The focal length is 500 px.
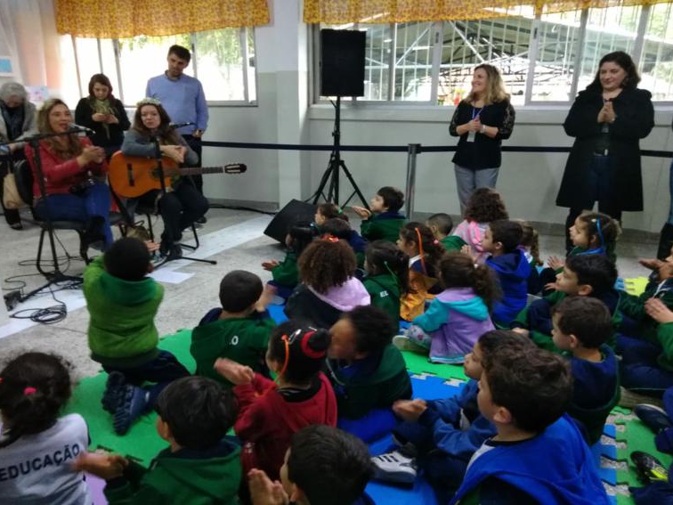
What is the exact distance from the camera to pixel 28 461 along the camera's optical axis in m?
1.12

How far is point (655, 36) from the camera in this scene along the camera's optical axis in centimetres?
418

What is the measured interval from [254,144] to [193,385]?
155 inches

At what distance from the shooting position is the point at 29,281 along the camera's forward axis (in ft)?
11.2

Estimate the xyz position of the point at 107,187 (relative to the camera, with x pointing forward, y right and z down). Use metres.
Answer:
(3.39, -1.57, -0.44)

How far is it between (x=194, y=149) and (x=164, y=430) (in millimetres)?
4264

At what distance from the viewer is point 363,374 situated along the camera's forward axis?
1.64m

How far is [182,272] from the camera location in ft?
11.7

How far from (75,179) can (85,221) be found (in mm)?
293

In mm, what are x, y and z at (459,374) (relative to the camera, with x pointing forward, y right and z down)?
(2231, 553, 547)

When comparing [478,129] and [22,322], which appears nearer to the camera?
[22,322]

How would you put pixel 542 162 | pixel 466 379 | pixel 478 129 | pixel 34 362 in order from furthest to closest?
pixel 542 162
pixel 478 129
pixel 466 379
pixel 34 362

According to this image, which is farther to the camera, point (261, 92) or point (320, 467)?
point (261, 92)

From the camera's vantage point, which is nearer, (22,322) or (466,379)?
(466,379)

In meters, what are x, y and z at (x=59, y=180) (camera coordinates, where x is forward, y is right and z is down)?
(3.22, -1.81, -0.47)

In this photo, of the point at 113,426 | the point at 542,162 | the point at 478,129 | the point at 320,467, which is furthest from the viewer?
the point at 542,162

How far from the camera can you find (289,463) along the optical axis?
1022 millimetres

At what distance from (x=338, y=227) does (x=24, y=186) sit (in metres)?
2.15

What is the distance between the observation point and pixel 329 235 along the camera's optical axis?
2.67 meters

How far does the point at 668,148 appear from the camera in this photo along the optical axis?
4.20 m

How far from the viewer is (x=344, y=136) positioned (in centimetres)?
532

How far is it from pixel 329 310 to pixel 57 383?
114cm

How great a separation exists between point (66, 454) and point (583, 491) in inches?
46.1
